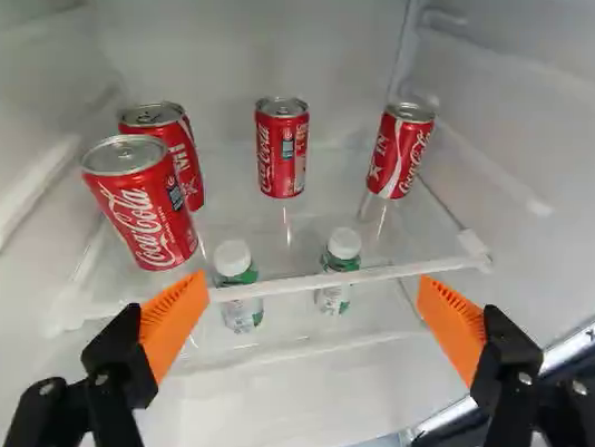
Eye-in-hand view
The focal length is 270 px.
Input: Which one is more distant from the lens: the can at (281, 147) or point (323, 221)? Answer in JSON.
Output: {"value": "point (323, 221)"}
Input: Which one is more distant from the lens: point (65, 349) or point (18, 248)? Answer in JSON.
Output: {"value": "point (65, 349)"}
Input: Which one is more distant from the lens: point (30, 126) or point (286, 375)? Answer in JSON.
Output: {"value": "point (286, 375)"}
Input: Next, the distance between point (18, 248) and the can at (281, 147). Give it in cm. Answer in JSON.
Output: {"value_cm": 21.2}
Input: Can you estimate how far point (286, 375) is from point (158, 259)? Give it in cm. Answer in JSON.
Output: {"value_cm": 39.4}
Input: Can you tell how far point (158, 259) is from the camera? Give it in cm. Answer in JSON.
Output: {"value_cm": 23.3}
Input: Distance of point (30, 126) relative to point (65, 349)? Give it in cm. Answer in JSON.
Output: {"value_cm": 17.3}
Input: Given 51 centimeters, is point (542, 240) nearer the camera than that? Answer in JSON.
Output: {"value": true}
